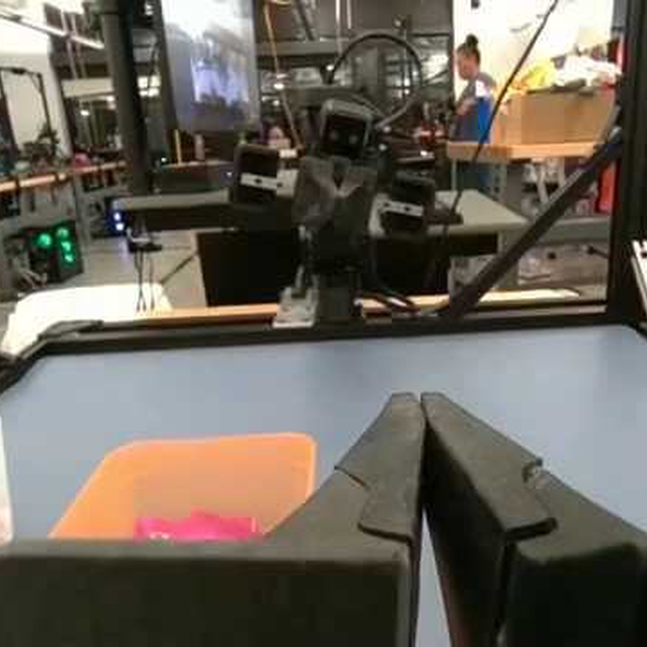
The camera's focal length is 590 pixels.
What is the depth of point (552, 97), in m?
2.14
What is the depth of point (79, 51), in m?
4.81
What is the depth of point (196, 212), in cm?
110.8
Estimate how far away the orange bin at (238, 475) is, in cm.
33.7
